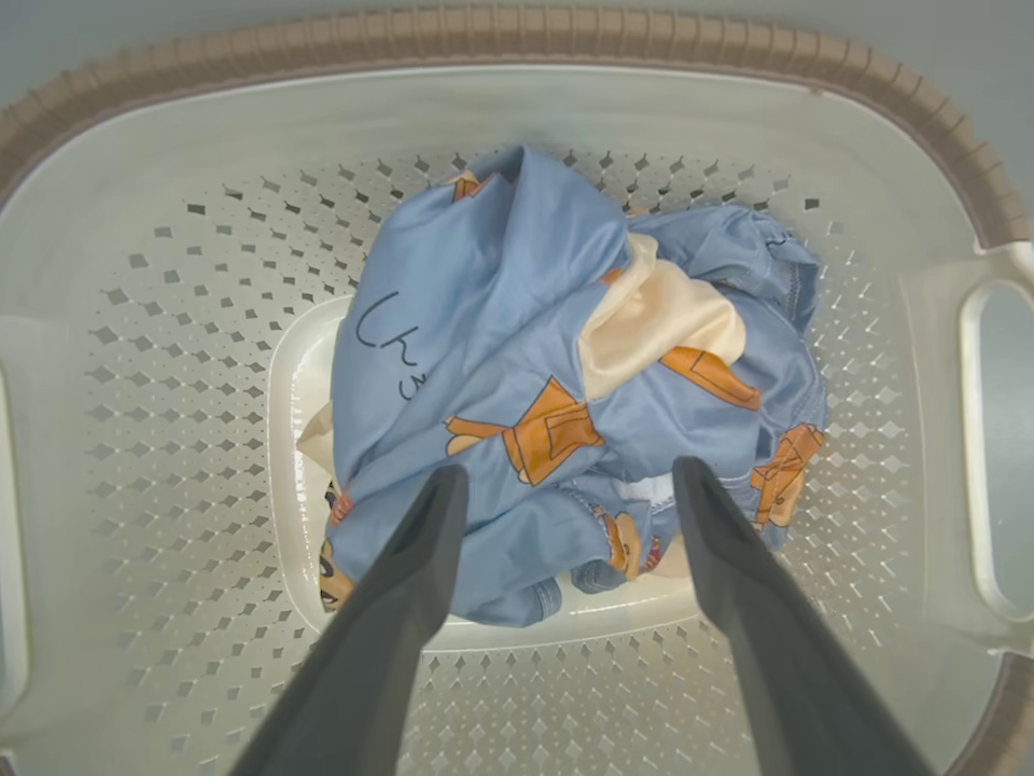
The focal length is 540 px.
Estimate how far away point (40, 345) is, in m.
0.144
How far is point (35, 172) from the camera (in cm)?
12.7
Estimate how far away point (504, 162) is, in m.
0.166
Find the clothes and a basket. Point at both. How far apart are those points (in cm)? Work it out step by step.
Clothes: at (516, 324), depth: about 14.5 cm
Basket: at (475, 37), depth: about 13.3 cm
Offset in the image plane: about 7.1 cm
Depth offset = 14.5 - 13.3 = 1.2 cm
Straight-line distance = sqrt(offset in the image plane^2 + depth offset^2) = sqrt(7.1^2 + 1.2^2) = 7.2 cm
